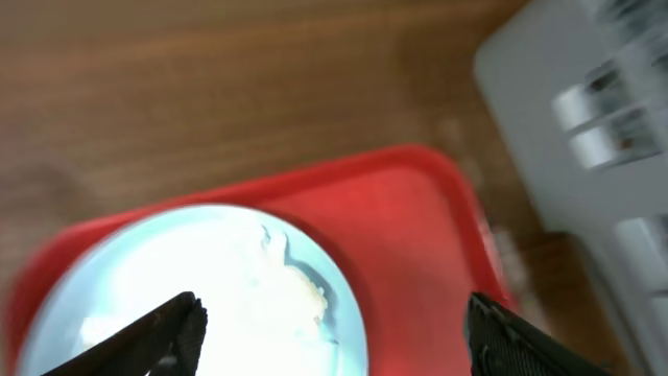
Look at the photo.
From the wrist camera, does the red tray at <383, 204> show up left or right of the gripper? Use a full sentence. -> To grasp the red tray at <383, 204>, the jaws have to slide right.
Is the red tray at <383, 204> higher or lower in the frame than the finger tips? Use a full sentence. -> The red tray at <383, 204> is higher in the frame.
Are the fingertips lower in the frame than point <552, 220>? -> Yes.
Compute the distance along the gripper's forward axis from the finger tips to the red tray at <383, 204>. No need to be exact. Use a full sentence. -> The along-axis distance from the fingertips to the red tray at <383, 204> works out to 15 cm.
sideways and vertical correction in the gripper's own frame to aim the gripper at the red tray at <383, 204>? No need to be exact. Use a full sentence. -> To line the gripper up with the red tray at <383, 204> in its own frame, it should move 4 cm right and 5 cm down.
